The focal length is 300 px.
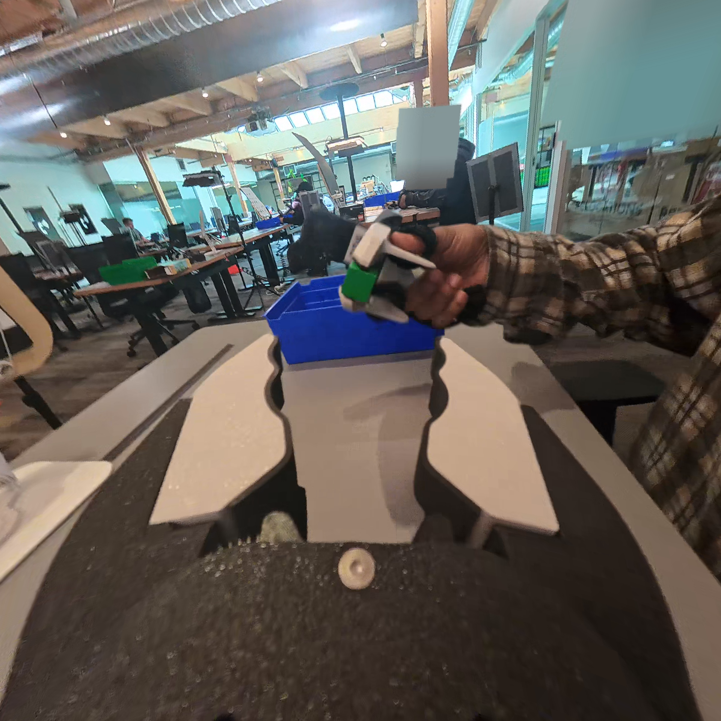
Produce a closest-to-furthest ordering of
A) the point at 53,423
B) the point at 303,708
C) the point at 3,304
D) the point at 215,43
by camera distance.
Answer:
the point at 303,708
the point at 3,304
the point at 53,423
the point at 215,43

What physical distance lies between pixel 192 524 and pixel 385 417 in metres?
0.336

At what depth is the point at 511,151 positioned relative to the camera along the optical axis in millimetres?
1431

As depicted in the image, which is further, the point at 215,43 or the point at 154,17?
the point at 215,43

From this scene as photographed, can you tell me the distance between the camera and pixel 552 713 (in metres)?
0.037

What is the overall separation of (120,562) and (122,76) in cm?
550.2

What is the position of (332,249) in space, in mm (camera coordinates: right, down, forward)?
(-30, -123, 334)

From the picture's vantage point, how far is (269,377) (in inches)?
3.86

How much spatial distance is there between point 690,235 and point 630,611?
0.402 metres

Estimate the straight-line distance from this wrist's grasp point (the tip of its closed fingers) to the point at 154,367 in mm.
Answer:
670

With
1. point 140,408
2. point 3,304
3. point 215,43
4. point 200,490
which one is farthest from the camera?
point 215,43

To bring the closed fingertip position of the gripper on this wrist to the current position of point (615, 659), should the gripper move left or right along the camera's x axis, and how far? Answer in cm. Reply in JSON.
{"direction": "right", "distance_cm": 3.6}

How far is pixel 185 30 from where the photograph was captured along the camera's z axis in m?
2.925

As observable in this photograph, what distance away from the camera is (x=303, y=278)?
446.4 cm

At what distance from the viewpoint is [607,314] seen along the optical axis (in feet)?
1.087

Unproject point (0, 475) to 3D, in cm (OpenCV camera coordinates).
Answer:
(-42.1, 13.5, 35.4)

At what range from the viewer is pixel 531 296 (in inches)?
12.21

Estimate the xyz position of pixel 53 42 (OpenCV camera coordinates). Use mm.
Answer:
(-3072, -3177, 3027)

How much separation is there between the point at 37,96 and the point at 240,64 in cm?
260.6

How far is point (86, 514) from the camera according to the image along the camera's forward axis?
6.0cm

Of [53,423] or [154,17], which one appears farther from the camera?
[154,17]

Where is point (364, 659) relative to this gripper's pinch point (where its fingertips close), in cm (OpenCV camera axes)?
(0.1, 5.0, -10.3)

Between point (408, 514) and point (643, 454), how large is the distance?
0.237 metres

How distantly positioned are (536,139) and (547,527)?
5556 millimetres

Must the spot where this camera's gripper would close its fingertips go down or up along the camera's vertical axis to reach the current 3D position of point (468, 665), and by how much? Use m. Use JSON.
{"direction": "down", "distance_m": 0.050}

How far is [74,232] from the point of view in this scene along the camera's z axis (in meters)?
4.883

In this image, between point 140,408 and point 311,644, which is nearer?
point 311,644
